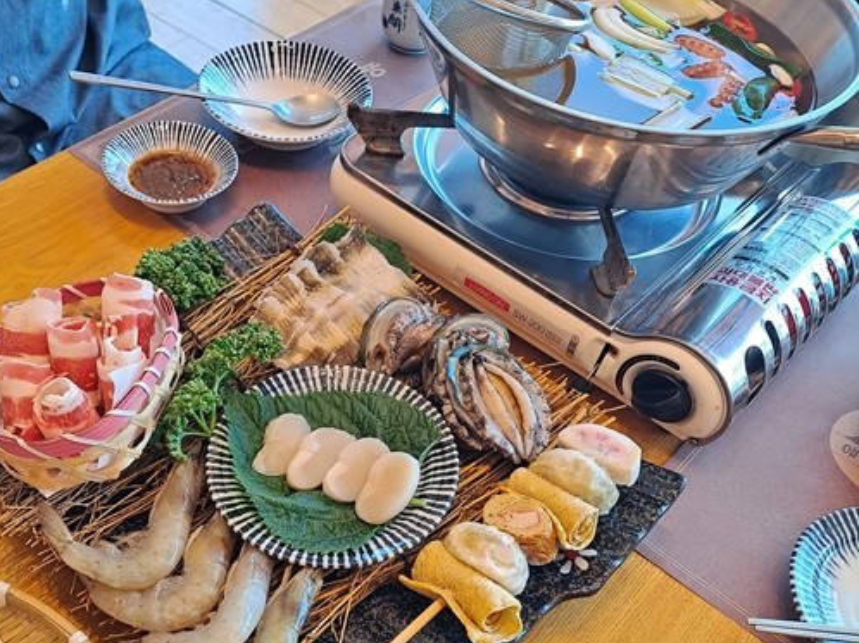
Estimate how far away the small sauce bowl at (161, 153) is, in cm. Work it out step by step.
Opposite edges: (100, 167), (239, 167)
Actual size across the line of sight ≈ 11.2 cm
Apparent size = 239 − 100 = 139 px
Focal length ≈ 960 px
Depth = focal length × actual size / apparent size = 960 × 11.2 / 139 = 77.4 cm
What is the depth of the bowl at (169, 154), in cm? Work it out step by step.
Opposite edges: (99, 167), (239, 167)
Actual size across the line of sight ≈ 11.2 cm
Apparent size = 239 − 99 = 140 px
Depth = focal length × actual size / apparent size = 960 × 11.2 / 140 = 76.8 cm
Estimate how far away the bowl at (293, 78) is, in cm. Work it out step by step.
Opposite edges: (198, 88), (372, 88)
Actual size across the line of sight ≈ 15.3 cm
Apparent size = 372 − 198 = 174 px
Depth = focal length × actual size / apparent size = 960 × 15.3 / 174 = 84.4 cm
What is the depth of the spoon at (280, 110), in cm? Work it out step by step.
Opposite edges: (72, 81), (341, 105)
Actual size across the line of sight ≈ 22.8 cm
Apparent size = √((341 − 72)² + (105 − 81)²) = 270 px
Depth = focal length × actual size / apparent size = 960 × 22.8 / 270 = 81.1 cm
